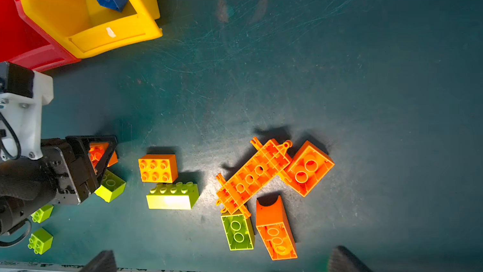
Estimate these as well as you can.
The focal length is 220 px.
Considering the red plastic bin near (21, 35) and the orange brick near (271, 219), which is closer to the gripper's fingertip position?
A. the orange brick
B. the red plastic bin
A
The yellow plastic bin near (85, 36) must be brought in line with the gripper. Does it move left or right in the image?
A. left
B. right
B
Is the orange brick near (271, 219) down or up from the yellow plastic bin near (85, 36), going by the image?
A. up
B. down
B
